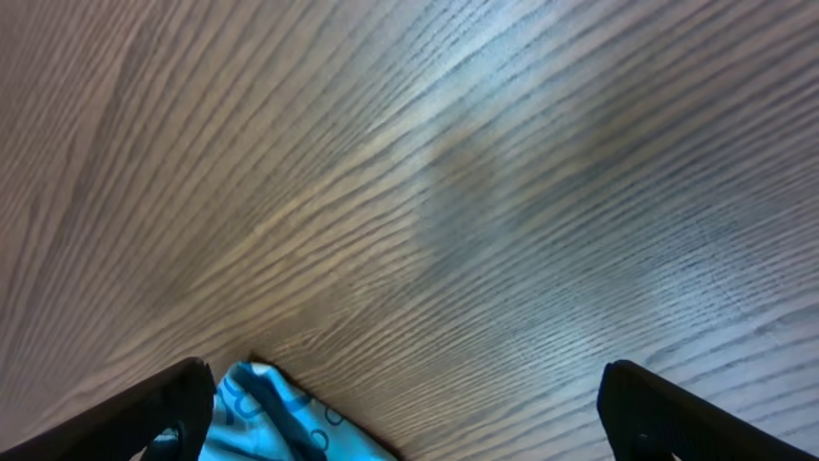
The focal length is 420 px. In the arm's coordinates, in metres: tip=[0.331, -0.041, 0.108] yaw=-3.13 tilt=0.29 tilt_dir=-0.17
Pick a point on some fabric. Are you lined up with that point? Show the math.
Fabric: at (271, 424)
Going straight down, the gripper lands at: (476, 216)
Gap right in the picture: about -0.115 m
Gap up in the picture: about -0.145 m
Picture right, in the arm's axes = (cos(yaw), sin(yaw)) = (cos(-3.13), sin(-3.13)) = (-1.000, -0.012)
Picture up, in the arm's axes = (-sin(yaw), cos(yaw)) = (0.012, -1.000)
Move = gap right * picture right + gap up * picture up = -0.115 * (-1.000, -0.012) + (-0.145) * (0.012, -1.000) = (0.113, 0.146) m
New position = tip + move = (0.331, -0.041) + (0.113, 0.146) = (0.444, 0.105) m
Length of the move = sqrt(0.113^2 + 0.146^2) = 0.185 m
Lined up (within 0.02 m)? 0.185 >= 0.02, so no
